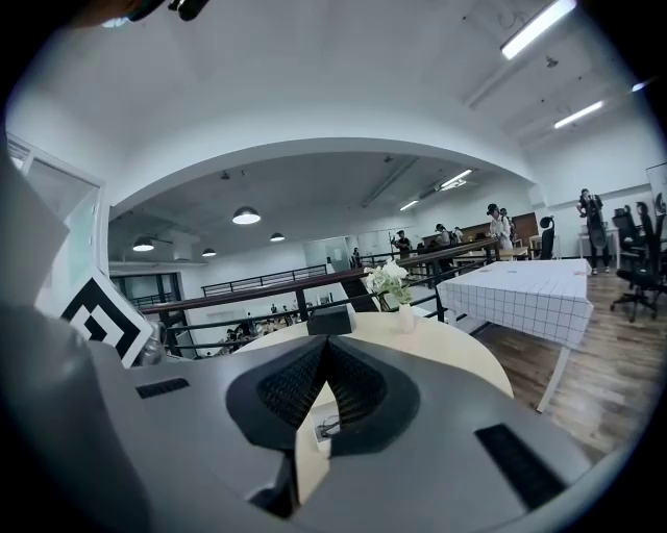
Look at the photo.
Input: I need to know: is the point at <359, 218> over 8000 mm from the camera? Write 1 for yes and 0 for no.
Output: 0
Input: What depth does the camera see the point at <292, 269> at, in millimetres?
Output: 5825 mm
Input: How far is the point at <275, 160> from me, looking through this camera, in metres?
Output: 2.806 m
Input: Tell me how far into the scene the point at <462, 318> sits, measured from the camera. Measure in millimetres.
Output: 1330 mm
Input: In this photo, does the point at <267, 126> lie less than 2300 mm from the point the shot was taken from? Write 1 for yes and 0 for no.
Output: 1
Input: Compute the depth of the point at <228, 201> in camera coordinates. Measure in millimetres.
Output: 3789 mm
